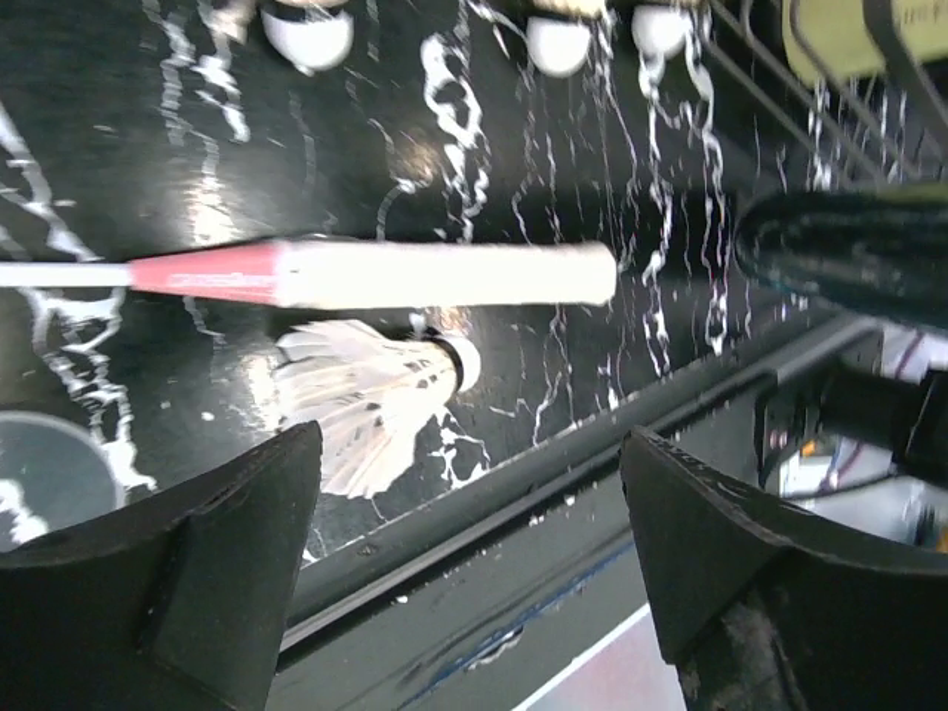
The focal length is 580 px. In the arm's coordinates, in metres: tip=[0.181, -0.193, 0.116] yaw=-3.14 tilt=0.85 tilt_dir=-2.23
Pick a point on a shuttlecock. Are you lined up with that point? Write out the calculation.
Shuttlecock: pixel (371, 388)
Going straight down, the gripper lands at: (342, 368)
Error right in the picture ≈ 0.005 m
Error up in the picture ≈ -0.005 m
Picture right, in the arm's axes = (cos(yaw), sin(yaw)) = (cos(-3.14), sin(-3.14)) = (-1.000, -0.002)
Picture up, in the arm's axes = (-sin(yaw), cos(yaw)) = (0.002, -1.000)
Move = error right * picture right + error up * picture up = 0.005 * (-1.000, -0.002) + (-0.005) * (0.002, -1.000) = (-0.005, 0.005) m
Goal = tip + move = (0.181, -0.193) + (-0.005, 0.005) = (0.176, -0.188) m
Length of the move = sqrt((-0.005)^2 + 0.005^2) = 0.007 m
Lined up (within 0.02 m)? 0.007 < 0.02, so yes
